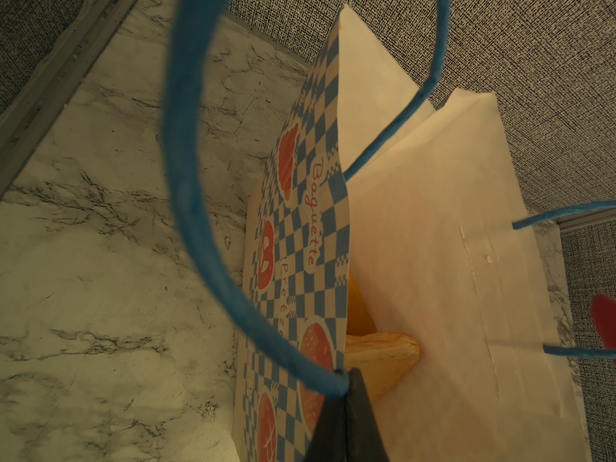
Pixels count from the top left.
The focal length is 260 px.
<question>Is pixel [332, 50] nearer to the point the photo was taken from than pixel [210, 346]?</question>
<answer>yes</answer>
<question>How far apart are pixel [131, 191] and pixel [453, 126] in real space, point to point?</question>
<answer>0.341 meters</answer>
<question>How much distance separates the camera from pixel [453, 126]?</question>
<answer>0.169 meters</answer>
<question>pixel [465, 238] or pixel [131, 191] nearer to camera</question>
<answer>pixel [465, 238]</answer>
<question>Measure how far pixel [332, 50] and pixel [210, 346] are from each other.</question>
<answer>0.309 meters</answer>
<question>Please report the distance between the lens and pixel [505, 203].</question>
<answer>0.149 meters</answer>
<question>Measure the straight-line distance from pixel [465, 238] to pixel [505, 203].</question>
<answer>0.035 meters</answer>
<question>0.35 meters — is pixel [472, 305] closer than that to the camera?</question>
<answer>yes</answer>
